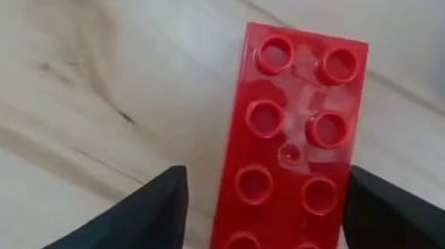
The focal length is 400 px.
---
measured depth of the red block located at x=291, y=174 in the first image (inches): 3.8
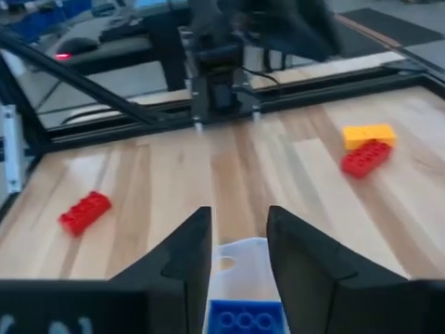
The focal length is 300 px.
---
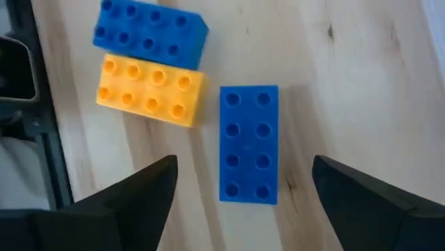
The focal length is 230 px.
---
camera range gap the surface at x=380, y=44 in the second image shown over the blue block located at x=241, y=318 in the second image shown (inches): 106.0
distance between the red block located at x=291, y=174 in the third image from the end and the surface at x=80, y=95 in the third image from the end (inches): 2.6
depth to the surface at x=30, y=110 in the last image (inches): 6.2
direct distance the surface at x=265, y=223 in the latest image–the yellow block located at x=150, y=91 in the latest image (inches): 4.1
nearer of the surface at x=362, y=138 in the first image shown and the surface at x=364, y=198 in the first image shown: surface at x=364, y=198 in the first image shown
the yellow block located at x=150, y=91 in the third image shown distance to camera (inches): 4.9
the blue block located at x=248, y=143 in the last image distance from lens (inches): 4.5
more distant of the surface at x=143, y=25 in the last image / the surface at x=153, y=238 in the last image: surface at x=143, y=25 in the last image
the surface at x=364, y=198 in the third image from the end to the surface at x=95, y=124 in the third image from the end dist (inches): 3.0
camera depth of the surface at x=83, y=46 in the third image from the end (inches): 4.6
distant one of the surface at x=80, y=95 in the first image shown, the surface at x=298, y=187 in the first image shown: surface at x=80, y=95 in the first image shown
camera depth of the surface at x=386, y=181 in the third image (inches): 4.9
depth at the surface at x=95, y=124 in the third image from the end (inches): 4.6
